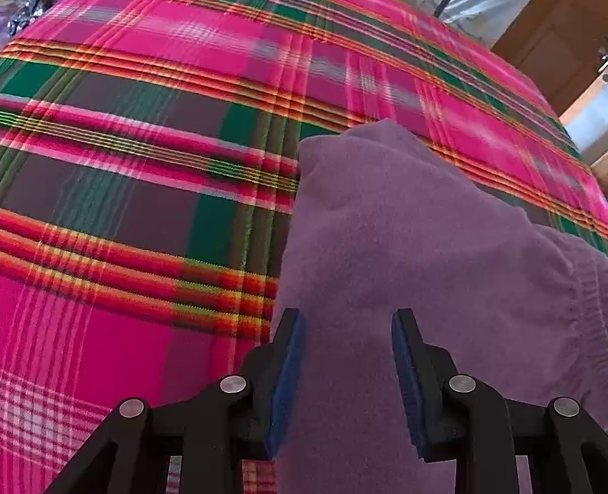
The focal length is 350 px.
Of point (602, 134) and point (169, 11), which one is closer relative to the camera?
point (169, 11)

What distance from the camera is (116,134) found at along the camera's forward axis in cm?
16.6

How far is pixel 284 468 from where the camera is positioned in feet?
0.37

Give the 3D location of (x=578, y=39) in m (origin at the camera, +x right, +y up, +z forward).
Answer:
(0.956, 0.744, 0.770)

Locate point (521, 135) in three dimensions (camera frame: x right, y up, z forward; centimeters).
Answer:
(27.1, 13.9, 35.7)

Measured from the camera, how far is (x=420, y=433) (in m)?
0.07

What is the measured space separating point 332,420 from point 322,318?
41 mm

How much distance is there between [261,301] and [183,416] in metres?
0.08

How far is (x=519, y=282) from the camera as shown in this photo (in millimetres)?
167

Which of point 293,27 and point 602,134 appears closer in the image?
point 293,27

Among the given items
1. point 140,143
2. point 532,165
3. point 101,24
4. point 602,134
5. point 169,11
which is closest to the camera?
point 140,143

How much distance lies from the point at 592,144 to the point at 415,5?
111.7 cm

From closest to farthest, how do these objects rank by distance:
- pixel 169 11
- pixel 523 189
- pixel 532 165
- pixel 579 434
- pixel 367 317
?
pixel 579 434 → pixel 367 317 → pixel 169 11 → pixel 523 189 → pixel 532 165

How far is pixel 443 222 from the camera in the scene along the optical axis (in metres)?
0.17

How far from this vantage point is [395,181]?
168 mm

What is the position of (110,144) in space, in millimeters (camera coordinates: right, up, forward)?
(-108, 53, 162)

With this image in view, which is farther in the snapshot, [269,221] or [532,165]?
[532,165]

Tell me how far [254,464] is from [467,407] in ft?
0.29

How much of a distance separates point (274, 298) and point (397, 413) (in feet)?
0.24

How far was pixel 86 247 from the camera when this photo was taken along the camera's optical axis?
0.13 m

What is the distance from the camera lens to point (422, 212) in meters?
0.17

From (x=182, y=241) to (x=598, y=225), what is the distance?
0.47 meters

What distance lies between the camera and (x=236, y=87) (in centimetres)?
21.6
